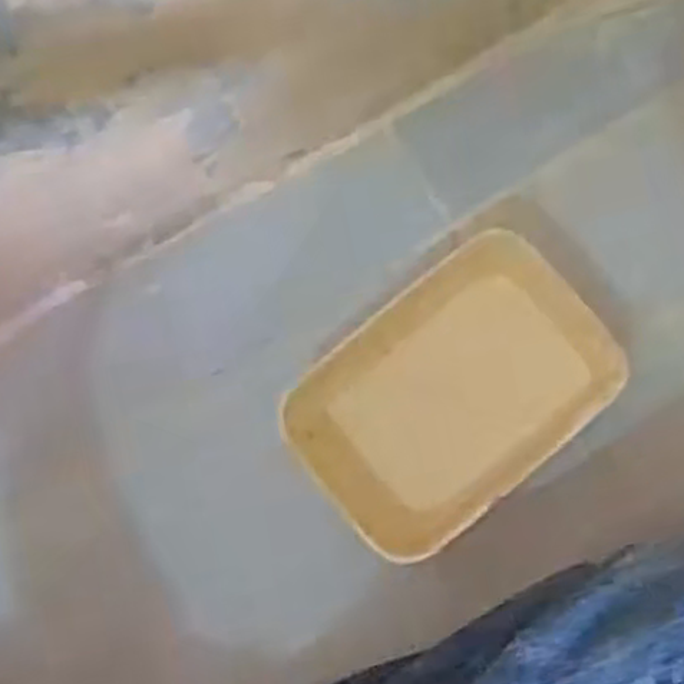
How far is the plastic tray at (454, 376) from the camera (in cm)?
59.8
